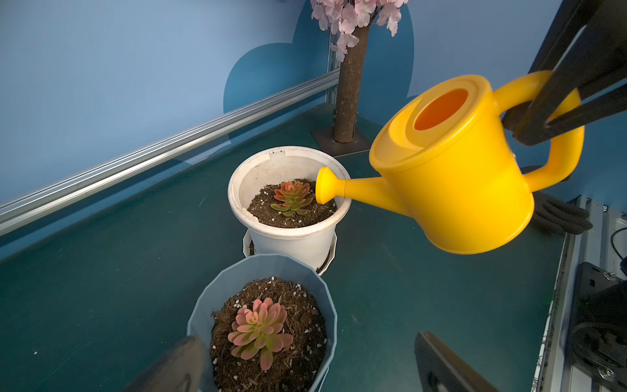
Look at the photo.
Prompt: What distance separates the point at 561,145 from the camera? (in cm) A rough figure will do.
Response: roughly 16 cm

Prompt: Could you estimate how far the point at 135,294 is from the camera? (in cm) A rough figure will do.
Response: roughly 34 cm

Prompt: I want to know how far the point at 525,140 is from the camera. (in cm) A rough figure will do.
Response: roughly 15 cm

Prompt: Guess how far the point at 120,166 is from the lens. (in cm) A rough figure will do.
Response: roughly 40 cm

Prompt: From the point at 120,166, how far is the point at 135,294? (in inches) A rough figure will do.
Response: roughly 9 in

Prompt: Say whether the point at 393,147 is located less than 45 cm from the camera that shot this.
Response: yes

